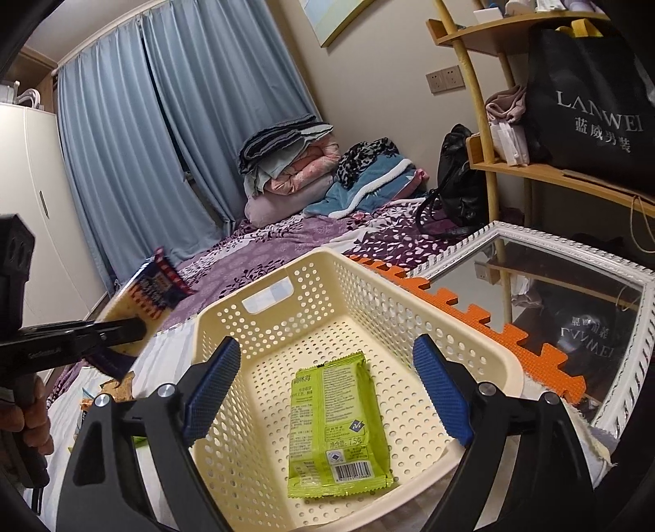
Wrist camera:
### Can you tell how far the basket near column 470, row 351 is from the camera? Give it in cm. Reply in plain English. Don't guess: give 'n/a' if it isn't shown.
From where the picture was taken, the basket near column 470, row 351 is about 13 centimeters away.

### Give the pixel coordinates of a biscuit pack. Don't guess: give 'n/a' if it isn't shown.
column 151, row 286

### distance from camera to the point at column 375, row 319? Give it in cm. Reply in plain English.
The point at column 375, row 319 sits 25 centimeters from the camera.

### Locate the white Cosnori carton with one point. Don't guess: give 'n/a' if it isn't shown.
n/a

